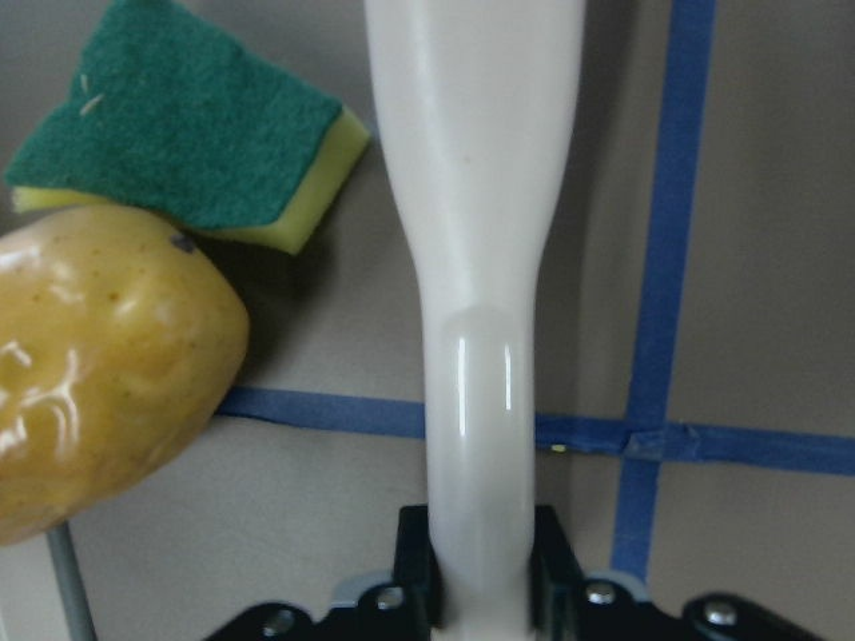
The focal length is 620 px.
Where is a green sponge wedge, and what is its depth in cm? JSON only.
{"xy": [174, 132], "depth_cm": 13.9}
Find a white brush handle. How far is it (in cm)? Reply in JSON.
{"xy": [477, 200], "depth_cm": 11.1}
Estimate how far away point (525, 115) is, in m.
0.11
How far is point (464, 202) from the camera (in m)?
0.11
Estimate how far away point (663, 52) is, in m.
0.15
